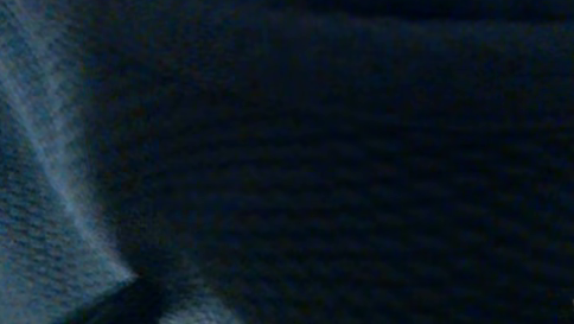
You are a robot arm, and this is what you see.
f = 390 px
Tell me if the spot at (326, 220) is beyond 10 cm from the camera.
No.
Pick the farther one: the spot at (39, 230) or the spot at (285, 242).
The spot at (39, 230).
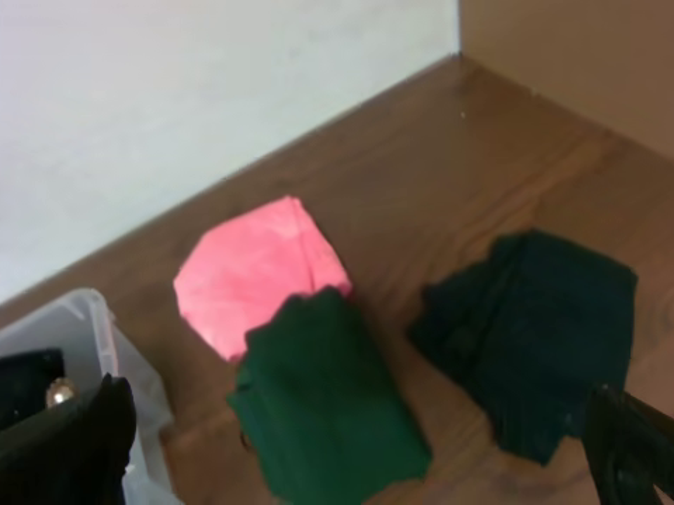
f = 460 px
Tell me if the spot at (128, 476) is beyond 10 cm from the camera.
Yes.
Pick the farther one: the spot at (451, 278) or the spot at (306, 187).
The spot at (306, 187).
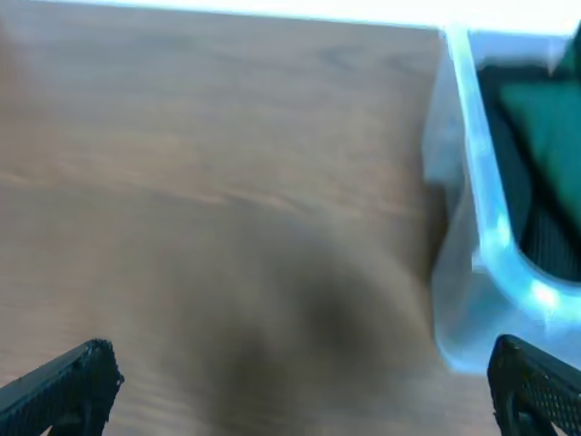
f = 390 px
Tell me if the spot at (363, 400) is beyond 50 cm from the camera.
No.
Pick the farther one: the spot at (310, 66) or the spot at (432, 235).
The spot at (310, 66).
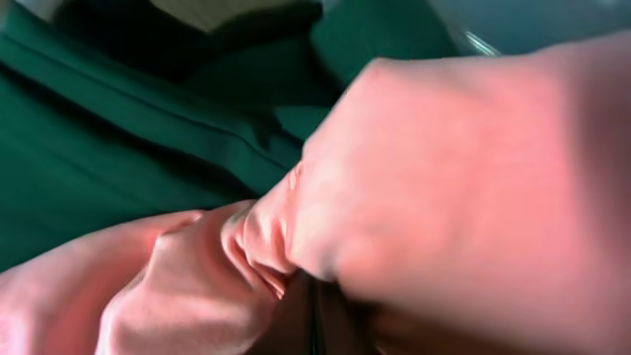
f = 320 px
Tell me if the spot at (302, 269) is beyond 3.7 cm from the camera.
Yes.
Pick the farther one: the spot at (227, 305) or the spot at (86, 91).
The spot at (86, 91).
